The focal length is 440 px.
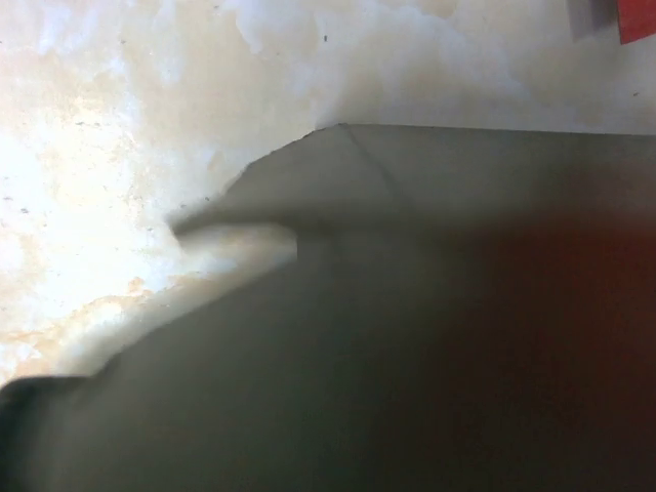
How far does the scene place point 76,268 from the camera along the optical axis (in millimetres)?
147

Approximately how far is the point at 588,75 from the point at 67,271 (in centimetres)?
17.8

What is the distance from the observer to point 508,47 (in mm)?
129

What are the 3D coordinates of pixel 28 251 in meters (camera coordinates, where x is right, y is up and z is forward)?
(-0.101, -0.002, 0.145)

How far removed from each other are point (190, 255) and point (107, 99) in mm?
54

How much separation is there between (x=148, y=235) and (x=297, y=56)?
74 millimetres

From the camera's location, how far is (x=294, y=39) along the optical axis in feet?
0.413

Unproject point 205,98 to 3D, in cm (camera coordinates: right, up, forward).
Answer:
(-3.7, 4.4, 13.1)

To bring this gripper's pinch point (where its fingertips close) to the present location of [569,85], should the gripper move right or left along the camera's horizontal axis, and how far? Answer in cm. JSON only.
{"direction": "right", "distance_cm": 7.6}

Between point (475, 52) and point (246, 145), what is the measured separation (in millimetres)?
73

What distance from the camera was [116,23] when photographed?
122mm

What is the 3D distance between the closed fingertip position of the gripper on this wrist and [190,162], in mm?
61

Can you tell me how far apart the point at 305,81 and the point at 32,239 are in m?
0.104

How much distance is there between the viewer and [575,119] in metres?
0.137

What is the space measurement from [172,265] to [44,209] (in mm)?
44

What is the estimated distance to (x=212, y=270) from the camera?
0.491 ft

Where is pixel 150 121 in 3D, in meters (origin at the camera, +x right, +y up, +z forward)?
(-0.054, 0.038, 0.132)

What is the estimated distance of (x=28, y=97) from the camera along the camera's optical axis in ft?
0.420

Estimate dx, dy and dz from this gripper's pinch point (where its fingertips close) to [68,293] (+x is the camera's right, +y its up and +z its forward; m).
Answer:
(-0.086, 0.003, 0.001)

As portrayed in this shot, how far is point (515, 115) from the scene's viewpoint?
136 millimetres

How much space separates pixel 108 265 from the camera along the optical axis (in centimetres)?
14.8
